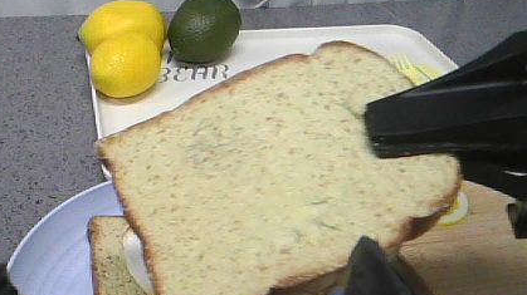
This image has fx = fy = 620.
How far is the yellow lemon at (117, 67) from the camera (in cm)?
58.5
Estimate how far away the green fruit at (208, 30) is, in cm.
62.0
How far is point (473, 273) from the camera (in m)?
0.40
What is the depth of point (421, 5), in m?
0.81
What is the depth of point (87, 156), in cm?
50.7
